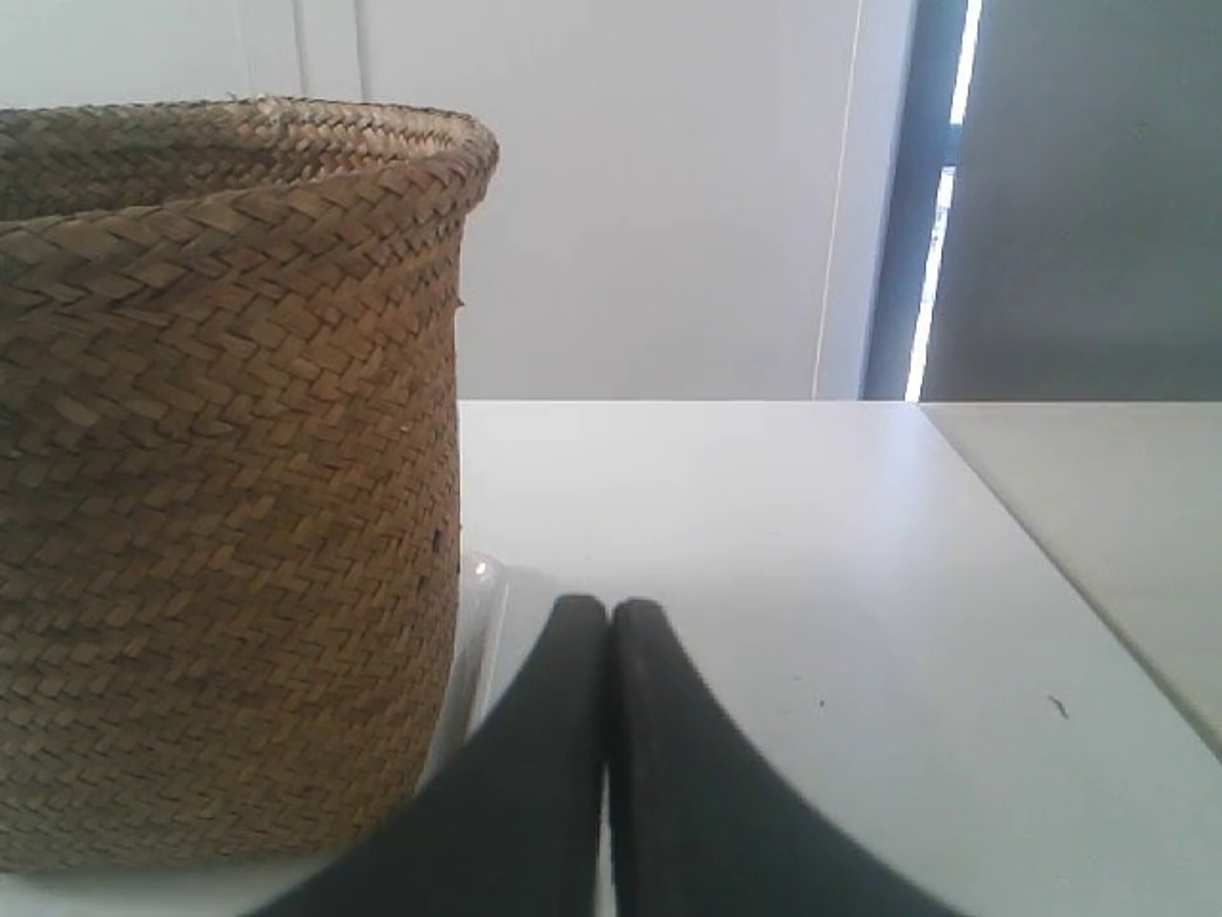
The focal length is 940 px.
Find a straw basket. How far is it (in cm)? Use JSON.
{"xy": [222, 478], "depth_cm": 25.0}
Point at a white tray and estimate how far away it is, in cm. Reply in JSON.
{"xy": [484, 619], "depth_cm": 47.3}
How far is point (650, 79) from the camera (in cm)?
99.1
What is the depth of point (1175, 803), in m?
0.354
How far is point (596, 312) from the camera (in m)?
1.097
